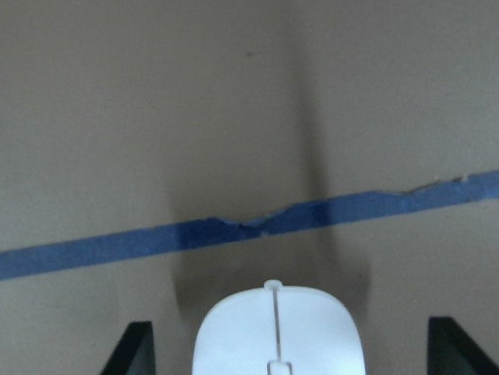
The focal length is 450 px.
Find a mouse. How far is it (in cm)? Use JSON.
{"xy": [275, 341], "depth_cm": 14.2}
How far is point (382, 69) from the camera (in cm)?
14.3
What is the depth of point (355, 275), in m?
0.16
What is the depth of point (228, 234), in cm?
15.3
